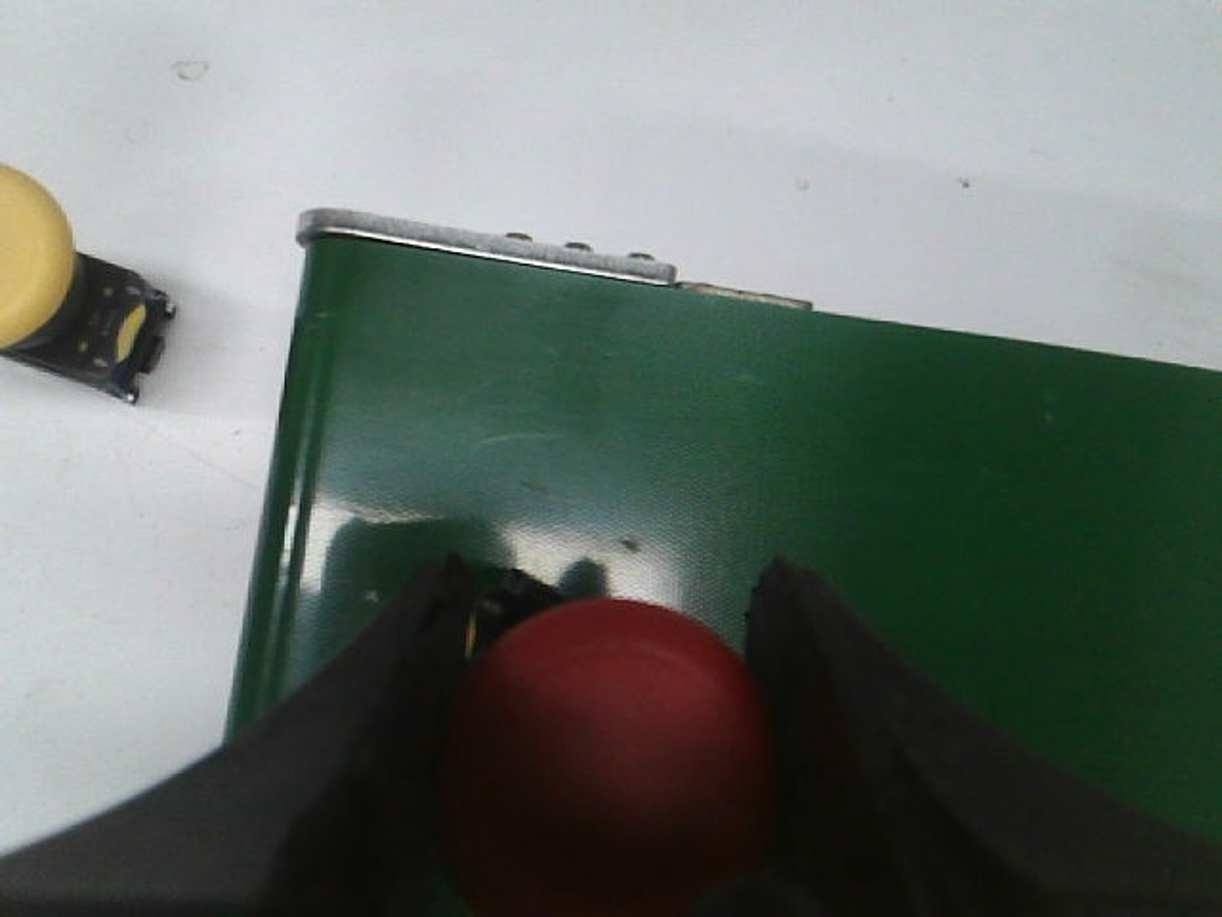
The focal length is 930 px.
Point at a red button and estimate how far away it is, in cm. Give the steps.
Pixel: (608, 755)
Endpoints: (442, 756), (772, 756)
Apparent span = 772 - 442 = 330 px
Physical span ≈ 3.8 cm
Depth = focal length · physical span / apparent span = 930 · 3.8 / 330 = 10.7 cm
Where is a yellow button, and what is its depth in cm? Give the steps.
Pixel: (58, 277)
Endpoints: (39, 182), (39, 331)
Apparent span = 331 - 182 = 149 px
Physical span ≈ 2.9 cm
Depth = focal length · physical span / apparent span = 930 · 2.9 / 149 = 18.1 cm
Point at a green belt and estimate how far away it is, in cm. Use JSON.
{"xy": [917, 480], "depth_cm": 20.9}
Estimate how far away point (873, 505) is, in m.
0.207
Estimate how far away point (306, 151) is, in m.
0.267
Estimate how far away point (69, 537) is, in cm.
24.1
